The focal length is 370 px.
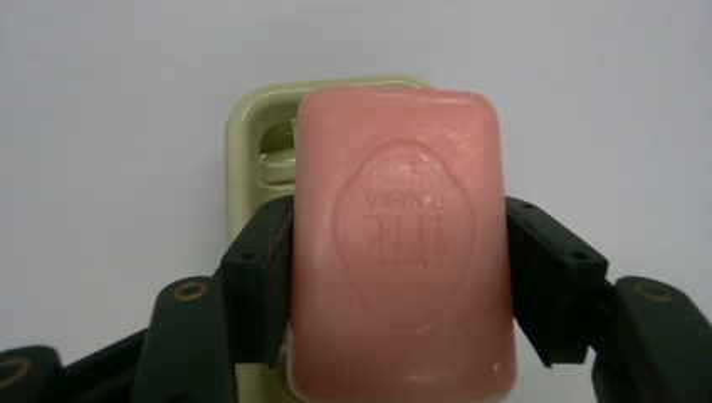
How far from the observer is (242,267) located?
6.7 cm

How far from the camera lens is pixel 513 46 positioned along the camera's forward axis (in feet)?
0.627

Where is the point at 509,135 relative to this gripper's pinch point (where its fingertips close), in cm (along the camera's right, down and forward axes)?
(6.4, -4.0, 6.2)

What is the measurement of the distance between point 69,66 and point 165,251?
0.347ft

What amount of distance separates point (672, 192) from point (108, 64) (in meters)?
0.276

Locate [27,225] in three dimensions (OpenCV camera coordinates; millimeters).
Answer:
(-137, 10, 150)

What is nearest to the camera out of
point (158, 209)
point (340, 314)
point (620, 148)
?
point (340, 314)

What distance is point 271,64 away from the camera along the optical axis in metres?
0.180

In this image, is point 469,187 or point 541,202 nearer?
point 469,187

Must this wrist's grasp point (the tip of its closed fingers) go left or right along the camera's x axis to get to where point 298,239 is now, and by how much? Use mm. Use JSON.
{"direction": "left", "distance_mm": 23}

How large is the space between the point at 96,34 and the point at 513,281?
0.708ft

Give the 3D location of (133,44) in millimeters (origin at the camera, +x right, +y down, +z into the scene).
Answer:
(-110, -78, 179)

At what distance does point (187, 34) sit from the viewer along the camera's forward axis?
0.182 metres

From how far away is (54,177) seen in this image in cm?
15.7

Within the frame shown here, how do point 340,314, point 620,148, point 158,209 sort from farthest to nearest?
point 620,148 → point 158,209 → point 340,314

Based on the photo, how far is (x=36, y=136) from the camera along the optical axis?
162 mm

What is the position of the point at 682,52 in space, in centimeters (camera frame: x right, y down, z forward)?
(17.6, -8.0, 19.6)

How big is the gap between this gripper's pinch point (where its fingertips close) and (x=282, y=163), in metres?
0.058

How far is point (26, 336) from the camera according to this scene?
0.454 feet

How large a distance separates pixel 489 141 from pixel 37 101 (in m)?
0.199

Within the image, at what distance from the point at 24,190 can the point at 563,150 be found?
24.3cm

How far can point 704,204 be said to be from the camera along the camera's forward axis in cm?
17.0

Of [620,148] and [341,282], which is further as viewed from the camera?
[620,148]

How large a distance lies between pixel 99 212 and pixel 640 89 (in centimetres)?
26.6

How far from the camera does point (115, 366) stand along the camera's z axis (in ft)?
0.202

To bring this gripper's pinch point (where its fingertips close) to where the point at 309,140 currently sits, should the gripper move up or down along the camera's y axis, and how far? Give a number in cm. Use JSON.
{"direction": "up", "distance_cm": 2.2}
